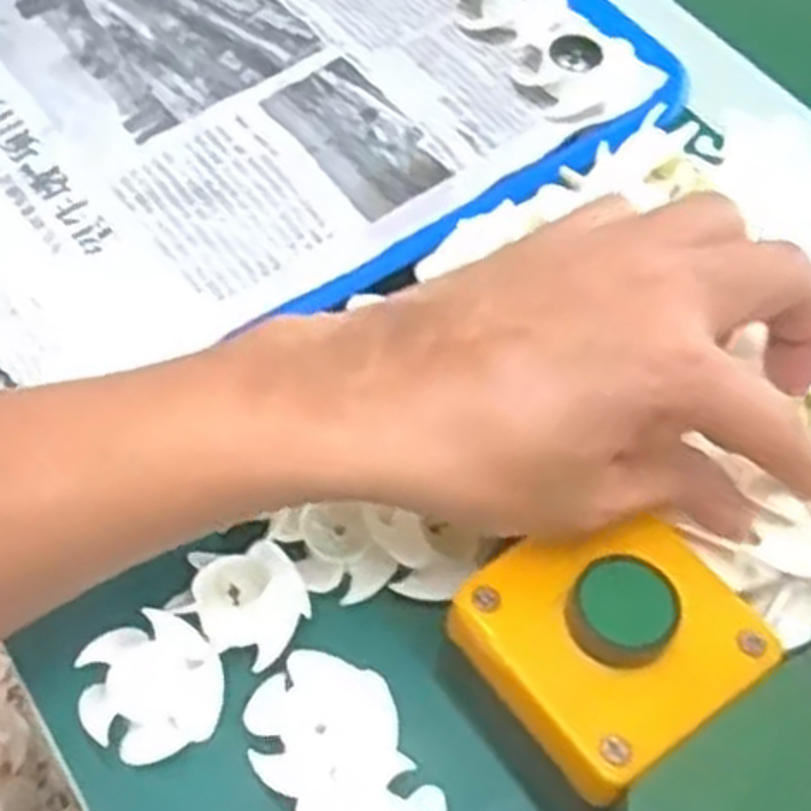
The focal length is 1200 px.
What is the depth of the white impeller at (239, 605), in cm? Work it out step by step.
Opposite edges: (190, 554), (289, 644)
Physical span ≈ 4.2 cm
Span in the image = √((289 − 190)² + (644 − 554)²) = 134 px
Distance = focal length × physical span / span in the image = 1200 × 4.2 / 134 = 37.6 cm
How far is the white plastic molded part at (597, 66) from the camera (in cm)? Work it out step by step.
Opposite edges: (543, 29), (622, 115)
Physical span ≈ 4.7 cm
Span in the image = √((622 − 543)² + (115 − 29)²) = 117 px
Distance = focal length × physical span / span in the image = 1200 × 4.7 / 117 = 48.2 cm
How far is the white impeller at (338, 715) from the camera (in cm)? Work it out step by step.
Opposite edges: (242, 721), (399, 721)
Physical span ≈ 4.7 cm
Span in the image = 399 − 242 = 157 px
Distance = focal length × physical span / span in the image = 1200 × 4.7 / 157 = 35.9 cm
